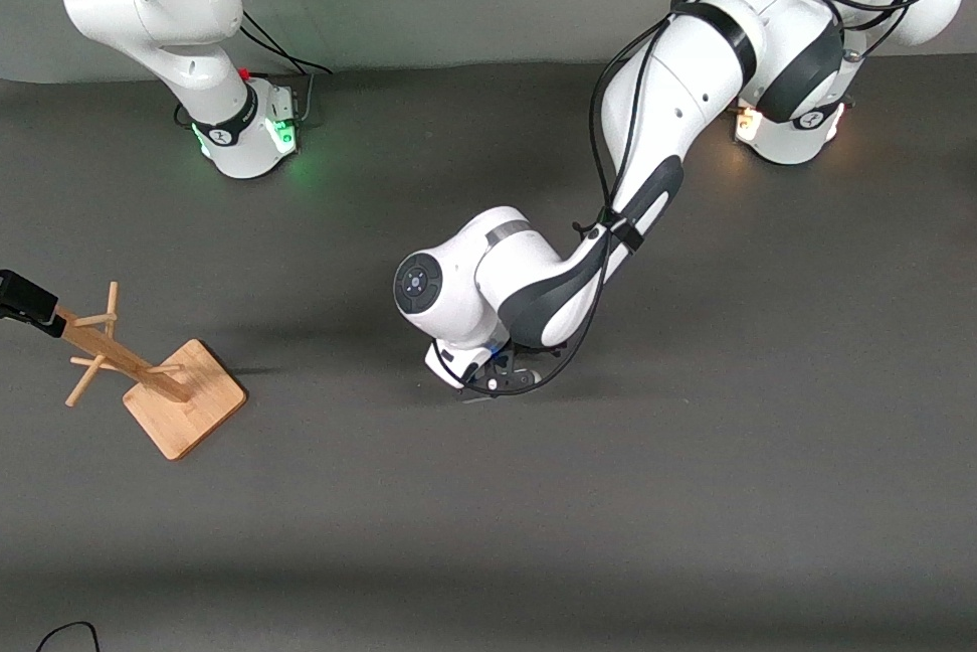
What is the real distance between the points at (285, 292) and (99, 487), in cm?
43.8
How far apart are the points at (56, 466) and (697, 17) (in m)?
1.149
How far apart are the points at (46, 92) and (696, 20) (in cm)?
137.1
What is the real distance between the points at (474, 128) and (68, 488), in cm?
95.1
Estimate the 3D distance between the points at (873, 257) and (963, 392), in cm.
26.8
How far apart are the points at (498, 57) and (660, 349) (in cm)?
69.1
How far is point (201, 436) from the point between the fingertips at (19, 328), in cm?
41.4
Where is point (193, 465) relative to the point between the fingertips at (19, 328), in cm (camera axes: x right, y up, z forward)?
1.1, -20.4, 37.2
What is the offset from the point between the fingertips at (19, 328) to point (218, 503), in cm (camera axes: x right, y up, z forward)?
6.3, -26.0, 34.5
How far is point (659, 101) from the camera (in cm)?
66.0
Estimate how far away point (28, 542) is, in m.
1.042
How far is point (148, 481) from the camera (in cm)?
106.3
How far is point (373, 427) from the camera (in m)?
1.084
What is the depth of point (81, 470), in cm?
107.8
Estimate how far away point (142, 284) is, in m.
1.195
